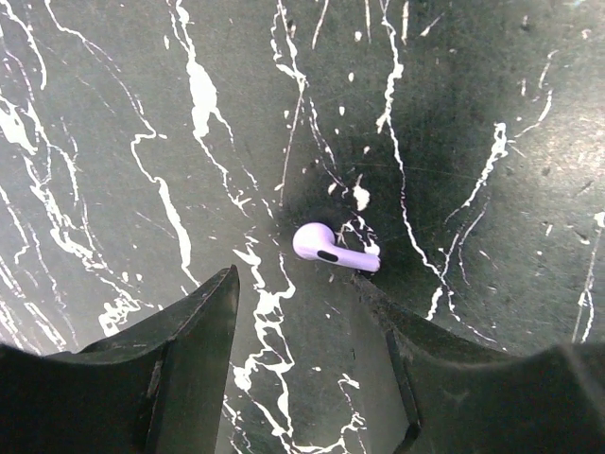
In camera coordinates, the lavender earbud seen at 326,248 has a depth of 138 millimetres.
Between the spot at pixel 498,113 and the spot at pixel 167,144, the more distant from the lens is the spot at pixel 167,144.
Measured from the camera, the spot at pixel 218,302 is 112 millimetres away.
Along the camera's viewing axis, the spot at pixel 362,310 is 114 millimetres out.
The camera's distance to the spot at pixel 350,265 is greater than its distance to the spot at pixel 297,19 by 28 millimetres.
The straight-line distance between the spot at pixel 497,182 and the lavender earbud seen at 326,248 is 60 millimetres.
